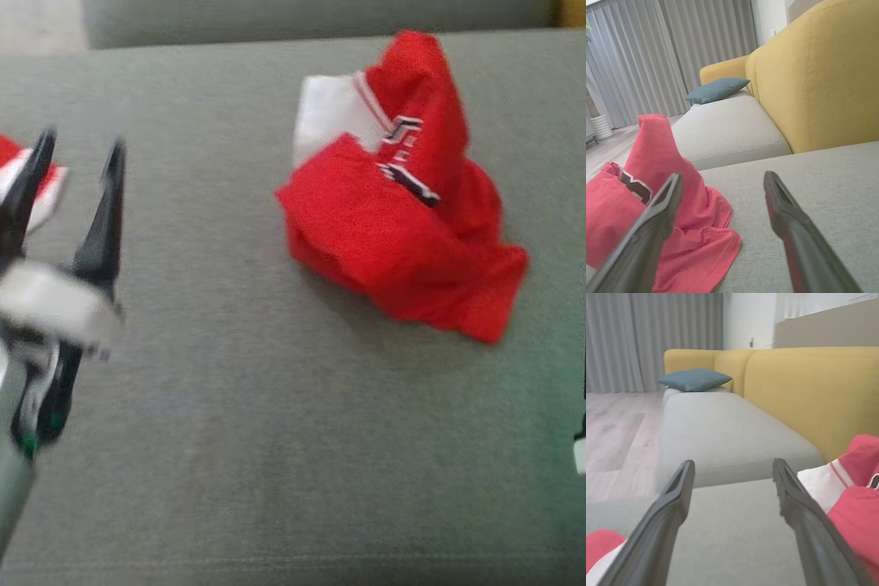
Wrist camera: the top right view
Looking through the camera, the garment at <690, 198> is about 25.0 cm away.
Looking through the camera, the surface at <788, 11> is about 159.4 cm away.
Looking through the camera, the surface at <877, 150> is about 39.5 cm away.
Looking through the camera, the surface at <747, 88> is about 211.7 cm away.
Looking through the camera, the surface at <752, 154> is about 61.9 cm away.
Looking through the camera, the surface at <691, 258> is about 20.0 cm away.
